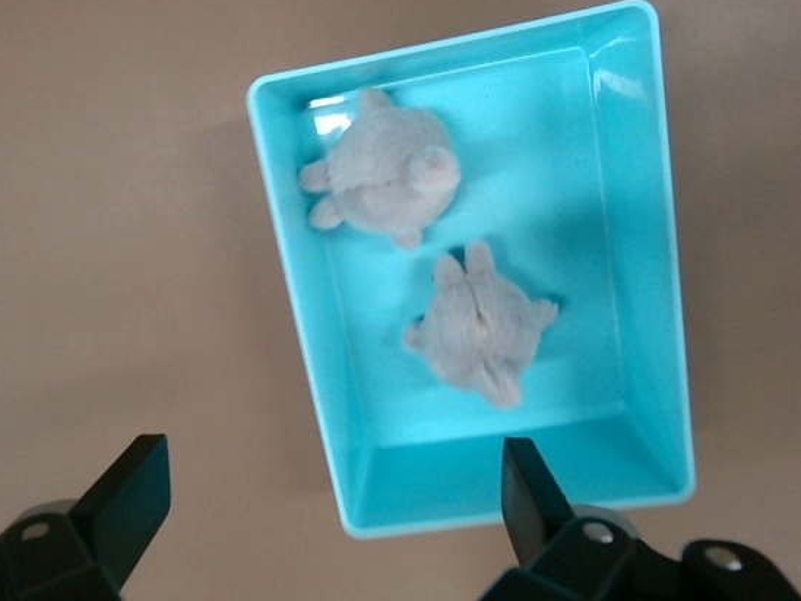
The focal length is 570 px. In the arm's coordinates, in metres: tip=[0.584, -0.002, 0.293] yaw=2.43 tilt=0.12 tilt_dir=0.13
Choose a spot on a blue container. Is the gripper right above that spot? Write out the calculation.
Blue container: at (550, 104)
Spot straight below the gripper: (389, 265)
Error right in the picture ~ 0.123 m
Error up in the picture ~ 0.125 m
Picture right, in the arm's axes = (cos(yaw), sin(yaw)) = (cos(2.43), sin(2.43)) = (-0.757, 0.653)
Picture up, in the arm's axes = (-sin(yaw), cos(yaw)) = (-0.653, -0.757)
Move = error right * picture right + error up * picture up = 0.123 * (-0.757, 0.653) + 0.125 * (-0.653, -0.757) = (-0.175, -0.014) m
New position = tip + move = (0.584, -0.002) + (-0.175, -0.014) = (0.409, -0.016) m
Length of the move = sqrt((-0.175)**2 + (-0.014)**2) = 0.176 m
Lined up (within 0.02 m)? 0.176 >= 0.02, so no
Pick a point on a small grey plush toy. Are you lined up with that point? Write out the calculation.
Small grey plush toy: at (481, 326)
Spot straight below the gripper: (389, 265)
Error right in the picture ~ 0.069 m
Error up in the picture ~ -0.032 m
Picture right, in the arm's axes = (cos(yaw), sin(yaw)) = (cos(2.43), sin(2.43)) = (-0.757, 0.653)
Picture up, in the arm's axes = (-sin(yaw), cos(yaw)) = (-0.653, -0.757)
Move = error right * picture right + error up * picture up = 0.069 * (-0.757, 0.653) + (-0.032) * (-0.653, -0.757) = (-0.031, 0.069) m
New position = tip + move = (0.584, -0.002) + (-0.031, 0.069) = (0.553, 0.067) m
Length of the move = sqrt((-0.031)**2 + 0.069**2) = 0.076 m
Lined up (within 0.02 m)? 0.076 >= 0.02, so no
